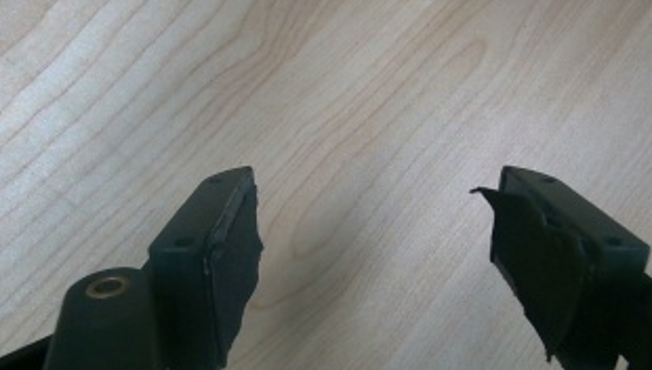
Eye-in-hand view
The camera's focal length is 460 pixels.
(1) How much is the distance from the spot at pixel (95, 49) to the spot at pixel (110, 137), in centimeters?
Solution: ~3.0 centimetres
(2) Given 30 centimetres, is the spot at pixel (428, 167) nearer the camera than that?
Solution: Yep
(3) Estimate the true distance between the spot at pixel (402, 200) and the spot at pixel (428, 167). [centimeters]
Solution: ~1.5 centimetres
(4) Tell me the distance from the viewpoint to the spot at pixel (188, 152). [centimeters]
Solution: ~15.5 centimetres
(5) Let me know the depth of the spot at pixel (108, 192). [centimeters]
Solution: ~15.1 centimetres
(6) How far is the spot at pixel (95, 49) from me, looking through this camera, in centimeters?
Solution: ~15.6 centimetres
(7) What's the depth of the spot at pixel (196, 152) in this frame, in centimeters?
Solution: ~15.5 centimetres
